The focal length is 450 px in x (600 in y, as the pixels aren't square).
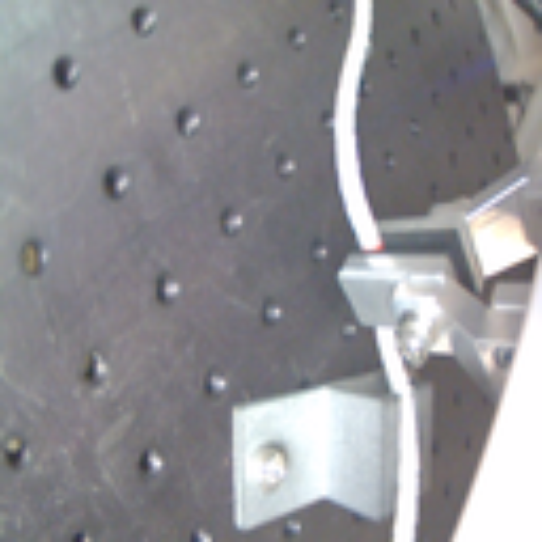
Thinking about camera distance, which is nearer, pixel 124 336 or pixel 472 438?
pixel 124 336

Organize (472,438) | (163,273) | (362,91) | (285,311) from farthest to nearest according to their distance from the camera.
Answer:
(472,438), (362,91), (285,311), (163,273)

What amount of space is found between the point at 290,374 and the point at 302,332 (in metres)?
0.011

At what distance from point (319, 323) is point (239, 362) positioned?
3.2 cm

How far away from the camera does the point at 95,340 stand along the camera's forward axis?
4.06 inches

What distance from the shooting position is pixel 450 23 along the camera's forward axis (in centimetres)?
20.9

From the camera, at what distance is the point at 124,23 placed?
4.23 inches

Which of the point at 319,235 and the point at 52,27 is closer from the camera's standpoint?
the point at 52,27

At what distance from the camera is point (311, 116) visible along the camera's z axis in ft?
0.480

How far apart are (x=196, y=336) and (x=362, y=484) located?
0.201ft

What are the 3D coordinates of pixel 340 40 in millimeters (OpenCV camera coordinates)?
(27, -65, 156)

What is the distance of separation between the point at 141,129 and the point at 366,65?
3.71 inches

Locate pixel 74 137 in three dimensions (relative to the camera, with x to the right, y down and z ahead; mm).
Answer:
(-47, -25, 100)

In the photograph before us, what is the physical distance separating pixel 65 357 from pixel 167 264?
0.032 m

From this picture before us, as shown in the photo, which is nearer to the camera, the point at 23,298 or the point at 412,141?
the point at 23,298

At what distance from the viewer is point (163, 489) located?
113 mm

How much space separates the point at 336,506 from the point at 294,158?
0.302 feet

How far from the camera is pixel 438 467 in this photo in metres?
0.195

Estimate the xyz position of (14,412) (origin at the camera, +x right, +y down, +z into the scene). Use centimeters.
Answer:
(-5.8, 2.4, 9.1)

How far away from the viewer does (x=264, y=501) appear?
0.130m

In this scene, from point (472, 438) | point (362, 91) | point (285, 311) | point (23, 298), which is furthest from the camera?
point (472, 438)

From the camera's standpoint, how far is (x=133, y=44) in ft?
0.357

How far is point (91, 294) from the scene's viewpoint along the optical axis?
4.04 inches
